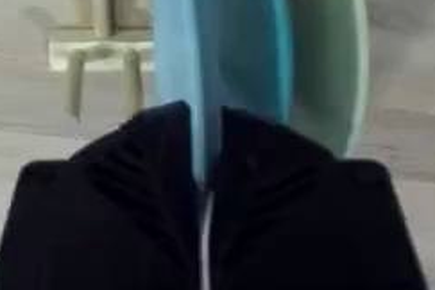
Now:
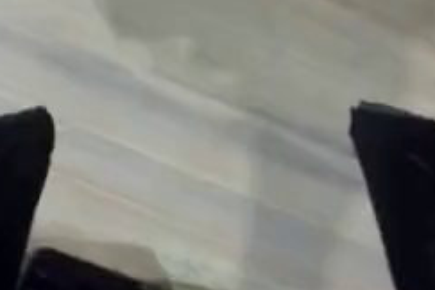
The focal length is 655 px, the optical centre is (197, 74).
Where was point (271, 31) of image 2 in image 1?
out of view
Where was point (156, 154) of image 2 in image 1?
out of view
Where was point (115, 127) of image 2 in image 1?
out of view
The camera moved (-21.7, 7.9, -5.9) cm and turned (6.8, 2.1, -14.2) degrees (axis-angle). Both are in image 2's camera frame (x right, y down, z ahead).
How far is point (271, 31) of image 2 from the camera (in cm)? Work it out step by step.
Match in image 1: out of view, so can't triangulate
Estimated depth ≈ 39.7 cm
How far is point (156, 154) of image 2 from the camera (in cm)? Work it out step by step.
Match in image 1: out of view, so can't triangulate
Estimated depth ≈ 43.1 cm
